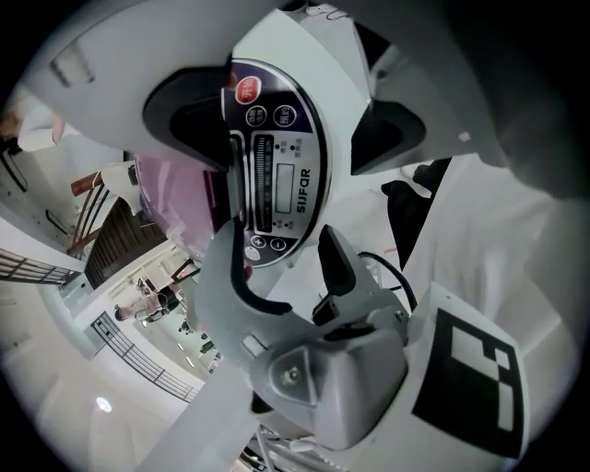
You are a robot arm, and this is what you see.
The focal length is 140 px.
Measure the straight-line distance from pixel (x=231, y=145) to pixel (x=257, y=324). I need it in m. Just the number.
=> 0.123
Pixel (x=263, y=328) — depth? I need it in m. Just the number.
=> 0.067
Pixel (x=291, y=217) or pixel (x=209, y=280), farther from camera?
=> pixel (x=291, y=217)
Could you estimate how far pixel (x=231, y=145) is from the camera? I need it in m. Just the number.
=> 0.088
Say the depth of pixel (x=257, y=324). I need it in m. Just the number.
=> 0.068
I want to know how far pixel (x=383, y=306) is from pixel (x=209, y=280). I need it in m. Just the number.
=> 0.130
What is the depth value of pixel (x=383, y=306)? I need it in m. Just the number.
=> 0.091
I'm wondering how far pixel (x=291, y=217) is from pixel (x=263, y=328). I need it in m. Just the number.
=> 0.086
